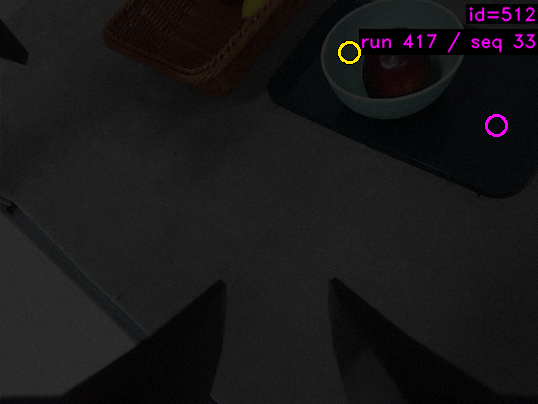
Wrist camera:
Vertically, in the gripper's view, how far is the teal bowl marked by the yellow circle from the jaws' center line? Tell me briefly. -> A correction of 0.07 meters up.
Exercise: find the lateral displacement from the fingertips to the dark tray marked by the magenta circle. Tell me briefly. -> Maybe 0.19 meters to the right.
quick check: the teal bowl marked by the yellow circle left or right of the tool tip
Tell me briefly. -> The answer is right.
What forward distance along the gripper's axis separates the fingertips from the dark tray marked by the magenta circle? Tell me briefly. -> Roughly 0.23 meters ahead of the tips.
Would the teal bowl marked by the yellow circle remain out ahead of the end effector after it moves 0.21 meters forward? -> Yes.
